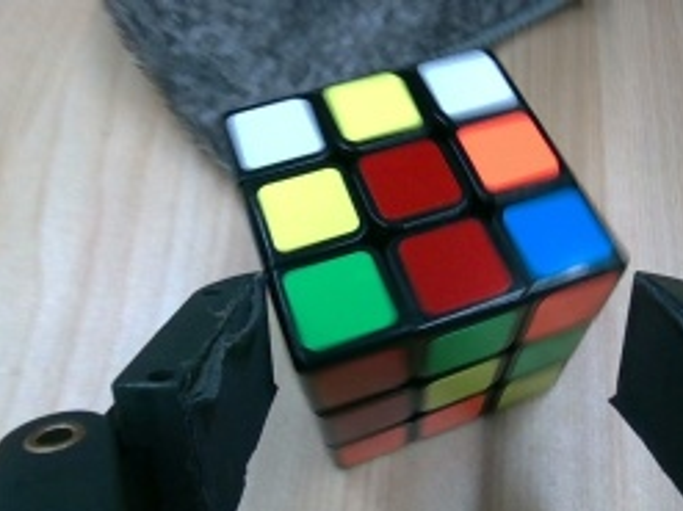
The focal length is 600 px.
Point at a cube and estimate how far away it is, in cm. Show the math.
Pixel: (443, 258)
Endpoints: (271, 297), (577, 183)
Span in the image = √((577 − 271)² + (297 − 183)²) = 327 px
True span ≈ 5.0 cm
Distance from the camera = focal length × true span / span in the image = 600 × 5.0 / 327 = 9.2 cm
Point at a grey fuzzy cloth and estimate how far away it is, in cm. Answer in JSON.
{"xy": [228, 56], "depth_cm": 16.7}
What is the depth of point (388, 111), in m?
0.100
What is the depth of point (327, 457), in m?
0.139
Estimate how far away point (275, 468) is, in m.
0.137
